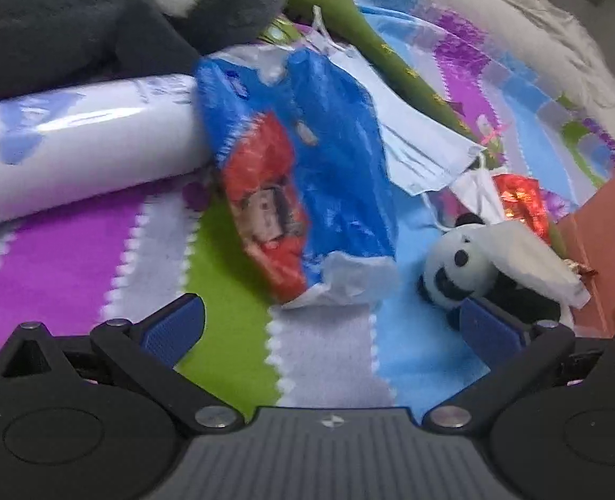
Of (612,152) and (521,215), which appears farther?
(612,152)

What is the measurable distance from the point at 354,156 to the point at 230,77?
0.254 ft

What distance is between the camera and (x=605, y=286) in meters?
0.282

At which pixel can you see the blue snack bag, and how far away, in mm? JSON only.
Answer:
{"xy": [314, 170], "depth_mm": 211}

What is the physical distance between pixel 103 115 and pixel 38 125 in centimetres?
3.5

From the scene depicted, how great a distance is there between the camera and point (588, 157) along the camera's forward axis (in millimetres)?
539

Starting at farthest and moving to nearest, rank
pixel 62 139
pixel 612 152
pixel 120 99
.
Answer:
pixel 612 152, pixel 120 99, pixel 62 139

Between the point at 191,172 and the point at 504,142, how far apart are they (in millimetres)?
362

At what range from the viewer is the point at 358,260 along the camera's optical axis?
200 mm

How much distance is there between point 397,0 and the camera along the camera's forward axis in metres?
0.454

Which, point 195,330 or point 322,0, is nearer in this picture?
point 195,330

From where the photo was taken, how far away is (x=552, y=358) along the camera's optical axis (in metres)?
0.073

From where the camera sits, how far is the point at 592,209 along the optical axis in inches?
12.63

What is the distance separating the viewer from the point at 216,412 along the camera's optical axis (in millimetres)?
64

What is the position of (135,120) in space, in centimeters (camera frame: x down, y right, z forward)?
(-6.4, -8.9, 18.3)

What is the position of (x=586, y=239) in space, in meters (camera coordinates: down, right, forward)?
(-0.003, 0.271, 0.320)

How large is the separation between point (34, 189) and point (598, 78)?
1.026 meters

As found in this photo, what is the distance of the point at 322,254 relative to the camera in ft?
0.679
